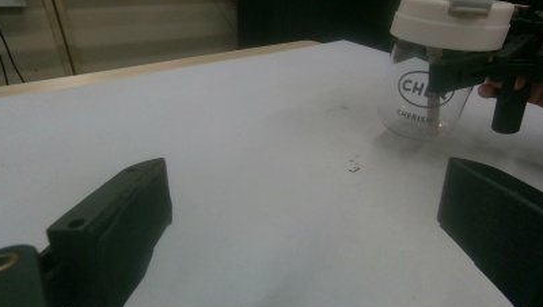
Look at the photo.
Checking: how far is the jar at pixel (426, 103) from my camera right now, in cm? about 24.2 cm
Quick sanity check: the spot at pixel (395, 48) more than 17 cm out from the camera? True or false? true
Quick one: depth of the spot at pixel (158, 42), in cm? about 155.6 cm
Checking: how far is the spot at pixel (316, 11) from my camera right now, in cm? about 98.6 cm
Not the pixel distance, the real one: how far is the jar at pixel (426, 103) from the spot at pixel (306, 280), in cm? about 17.5 cm
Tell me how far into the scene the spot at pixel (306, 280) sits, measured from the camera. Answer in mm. about 164 mm
